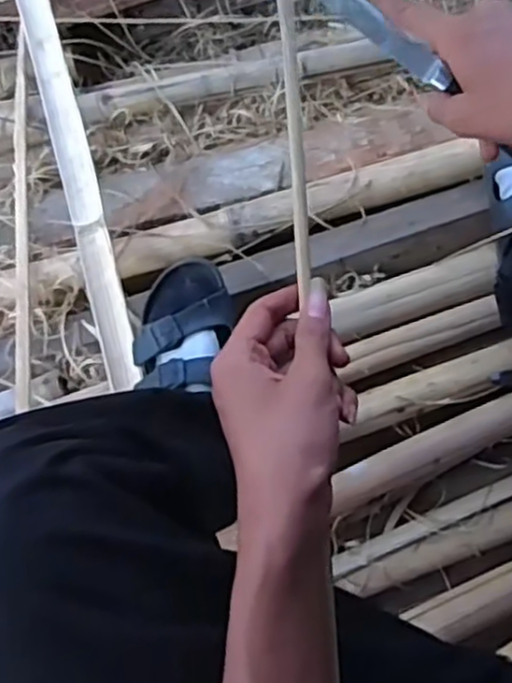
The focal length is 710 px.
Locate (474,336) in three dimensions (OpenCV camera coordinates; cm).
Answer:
(25.3, -0.7, 80.7)

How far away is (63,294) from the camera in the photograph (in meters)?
0.889

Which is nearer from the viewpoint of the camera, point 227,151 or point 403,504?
point 403,504

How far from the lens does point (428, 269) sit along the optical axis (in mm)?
800

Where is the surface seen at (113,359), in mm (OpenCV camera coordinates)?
(-156, 16, 821)

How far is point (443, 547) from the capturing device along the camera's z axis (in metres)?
0.795

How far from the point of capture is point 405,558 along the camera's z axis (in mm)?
798

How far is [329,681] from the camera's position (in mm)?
388

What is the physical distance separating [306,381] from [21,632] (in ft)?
0.558

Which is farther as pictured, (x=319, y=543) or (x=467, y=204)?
(x=467, y=204)

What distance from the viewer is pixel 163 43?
120.2 centimetres

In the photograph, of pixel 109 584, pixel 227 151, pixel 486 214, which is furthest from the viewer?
pixel 227 151

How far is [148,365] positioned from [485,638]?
41.9cm

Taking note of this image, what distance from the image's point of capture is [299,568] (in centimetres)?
36.2

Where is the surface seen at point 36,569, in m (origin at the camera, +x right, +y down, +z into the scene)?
(-0.096, 0.098, 0.346)

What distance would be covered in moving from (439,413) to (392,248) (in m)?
0.195

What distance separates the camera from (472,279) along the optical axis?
0.791 meters

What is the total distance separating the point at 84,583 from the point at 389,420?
50.5 cm

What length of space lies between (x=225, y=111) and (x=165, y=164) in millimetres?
110

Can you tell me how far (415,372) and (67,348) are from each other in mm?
403

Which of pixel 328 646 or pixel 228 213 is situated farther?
pixel 228 213

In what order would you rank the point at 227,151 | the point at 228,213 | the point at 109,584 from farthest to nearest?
the point at 227,151, the point at 228,213, the point at 109,584

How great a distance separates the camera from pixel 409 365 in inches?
32.53
